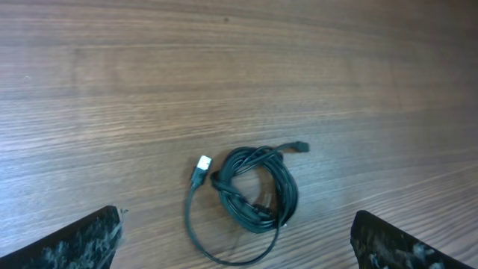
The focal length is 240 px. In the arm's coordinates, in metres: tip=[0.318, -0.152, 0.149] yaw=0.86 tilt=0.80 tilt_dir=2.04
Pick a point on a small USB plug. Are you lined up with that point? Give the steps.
Small USB plug: pixel (198, 176)
Going straight down, the gripper lands at: (177, 209)
Offset right in the picture: about 0.017 m
Offset up in the picture: about 0.032 m
Picture right, in the arm's axes = (cos(yaw), sin(yaw)) = (cos(0.86), sin(0.86)) = (0.652, 0.758)
Picture up, in the arm's axes = (-sin(yaw), cos(yaw)) = (-0.758, 0.652)
Move = offset right * picture right + offset up * picture up = 0.017 * (0.652, 0.758) + 0.032 * (-0.758, 0.652) = (-0.013, 0.034) m
Goal = tip + move = (0.318, -0.152) + (-0.013, 0.034) = (0.305, -0.118) m
Length of the move = sqrt((-0.013)^2 + 0.034^2) = 0.036 m
Lined up (within 0.02 m)? 0.036 >= 0.02, so no
